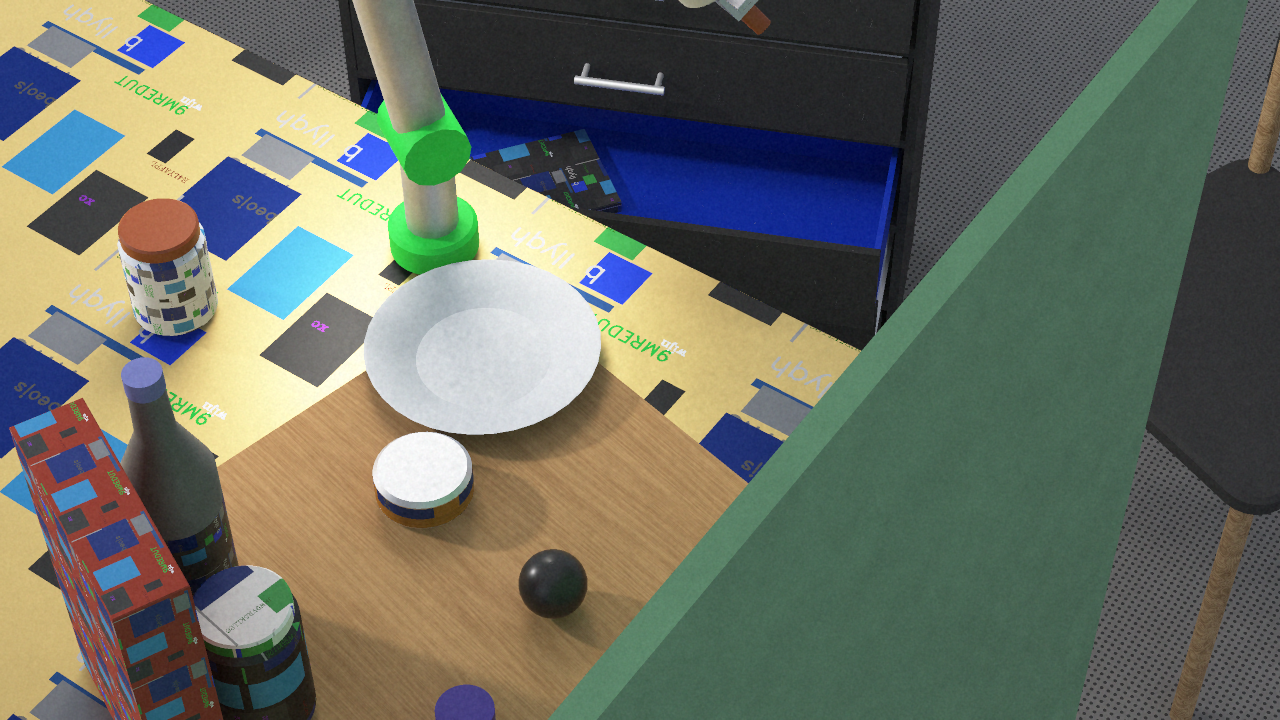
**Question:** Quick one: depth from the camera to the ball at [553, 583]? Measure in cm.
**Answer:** Roughly 188 cm

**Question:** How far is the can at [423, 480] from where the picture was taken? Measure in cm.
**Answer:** Roughly 197 cm

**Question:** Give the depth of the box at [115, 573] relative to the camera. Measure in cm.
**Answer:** Roughly 158 cm

